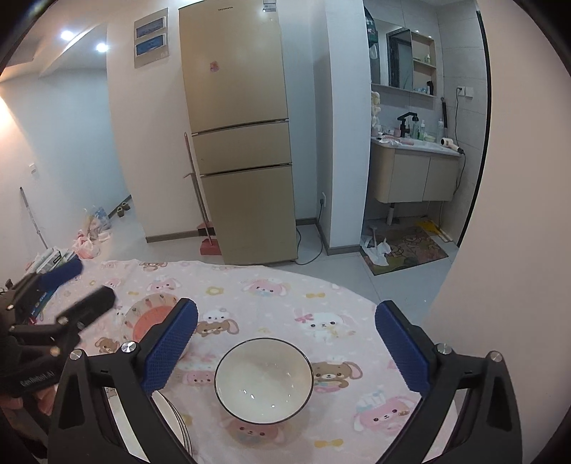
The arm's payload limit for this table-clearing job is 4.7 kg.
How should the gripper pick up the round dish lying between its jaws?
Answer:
Grip it gently by opposite edges and keep it level while lifting.
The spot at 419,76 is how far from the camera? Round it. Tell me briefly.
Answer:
The spot at 419,76 lies at roughly 1.2 metres from the camera.
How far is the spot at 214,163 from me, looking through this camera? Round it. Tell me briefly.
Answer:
The estimated depth of the spot at 214,163 from the camera is 1.1 metres.
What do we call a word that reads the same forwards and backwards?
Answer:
A palindrome
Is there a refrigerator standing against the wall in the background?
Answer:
Yes, there is.
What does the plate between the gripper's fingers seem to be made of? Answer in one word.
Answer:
Ceramic
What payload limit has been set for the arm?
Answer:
4.7 kg
